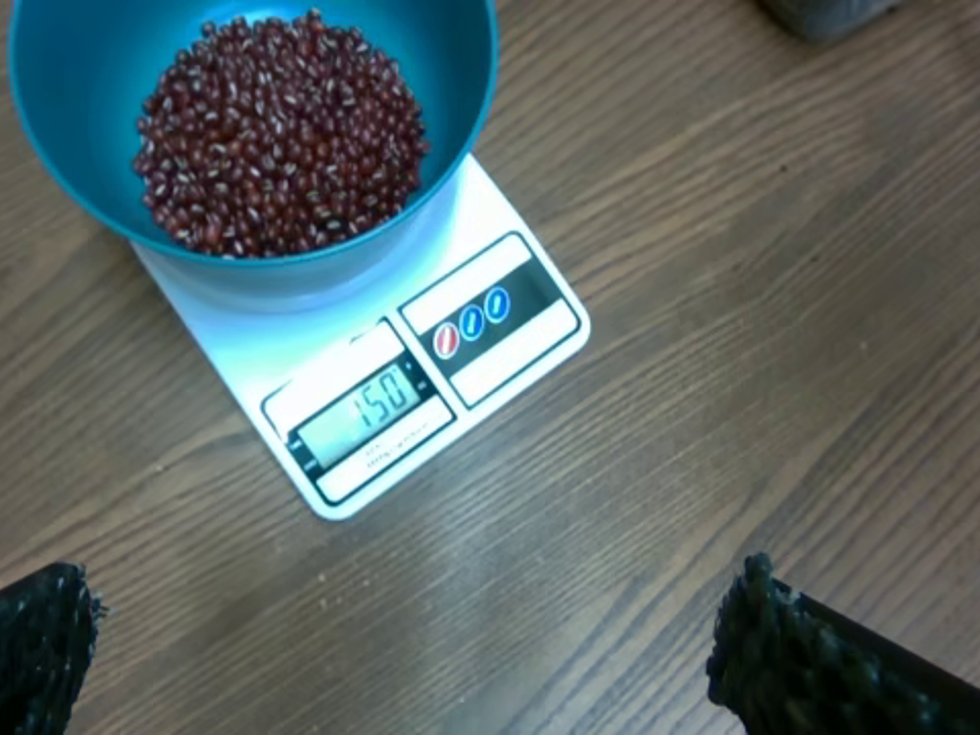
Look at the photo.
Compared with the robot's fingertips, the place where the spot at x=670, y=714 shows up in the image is lower.
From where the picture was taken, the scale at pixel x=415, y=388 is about 12 inches away.
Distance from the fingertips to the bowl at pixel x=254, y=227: 8 inches.
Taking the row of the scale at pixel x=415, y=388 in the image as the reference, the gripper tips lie below it.
